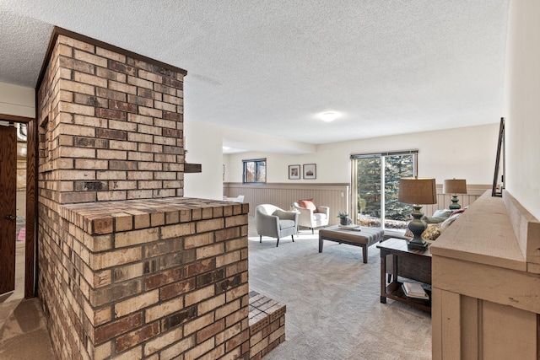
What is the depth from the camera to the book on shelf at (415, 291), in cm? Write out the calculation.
Edges: (402, 283), (428, 299)
True size across the view ≈ 29.8 cm
Apparent size = √((428 - 402)² + (299 - 283)²) = 31 px
Focal length ≈ 260 px
Distance = focal length · true size / apparent size = 260 · 29.8 / 31 = 249.9 cm
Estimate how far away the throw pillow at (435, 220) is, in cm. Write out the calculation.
Edges: (422, 218), (445, 220)
True size across the view ≈ 34.6 cm
Apparent size = √((445 - 422)² + (220 - 218)²) = 23 px
Distance = focal length · true size / apparent size = 260 · 34.6 / 23 = 391.1 cm
